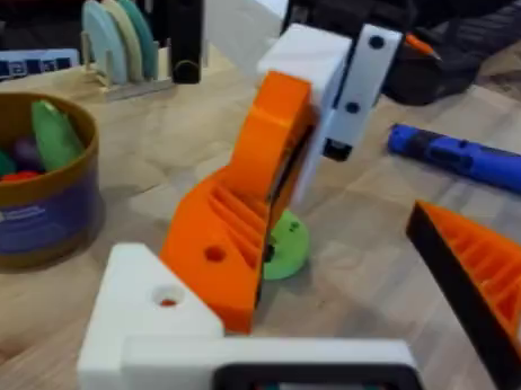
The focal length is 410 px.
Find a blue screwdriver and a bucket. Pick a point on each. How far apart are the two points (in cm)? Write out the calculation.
Blue screwdriver: at (497, 167), depth ~ 51.1 cm
Bucket: at (16, 223), depth ~ 29.6 cm
Offset in the image plane ~ 49.4 cm
Depth offset = 51.1 - 29.6 = 21.5 cm
Distance = sqrt(offset in the image plane**2 + depth offset**2) = sqrt(49.4**2 + 21.5**2) = 53.9 cm
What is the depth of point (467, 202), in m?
0.499
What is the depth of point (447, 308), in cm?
36.3
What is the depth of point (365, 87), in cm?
21.9
